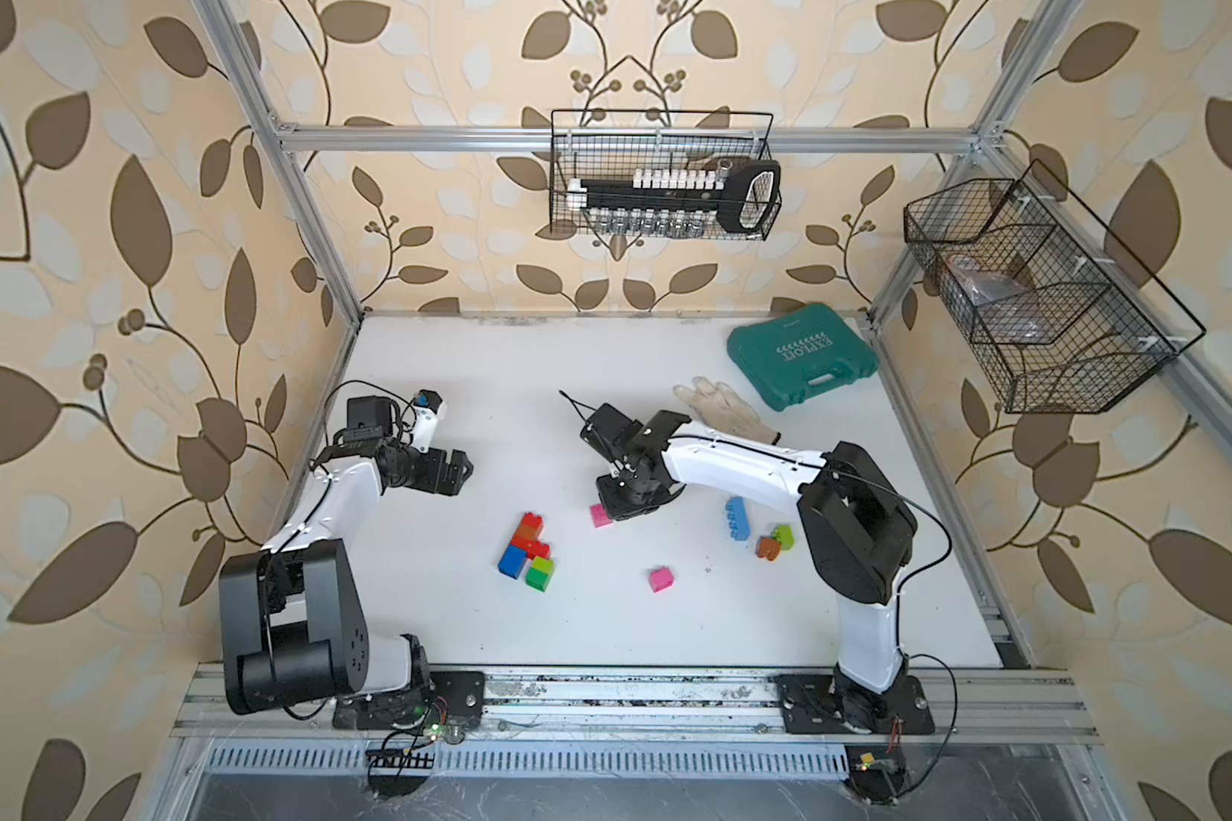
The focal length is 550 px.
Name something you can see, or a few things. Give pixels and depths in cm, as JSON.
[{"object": "dark green lego brick", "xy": [536, 579], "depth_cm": 84.5}, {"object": "dark blue lego brick", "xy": [513, 561], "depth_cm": 87.9}, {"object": "green plastic tool case", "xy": [789, 354], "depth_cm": 109.0}]
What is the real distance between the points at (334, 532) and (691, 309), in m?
0.939
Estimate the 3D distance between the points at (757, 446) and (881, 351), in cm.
80.8
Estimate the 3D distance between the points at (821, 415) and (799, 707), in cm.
51.6
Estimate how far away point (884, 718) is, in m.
0.652
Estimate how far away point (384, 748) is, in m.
0.731
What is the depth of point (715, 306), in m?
1.249
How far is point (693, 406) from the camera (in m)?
1.068
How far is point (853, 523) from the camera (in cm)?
49.9
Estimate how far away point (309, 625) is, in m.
0.455
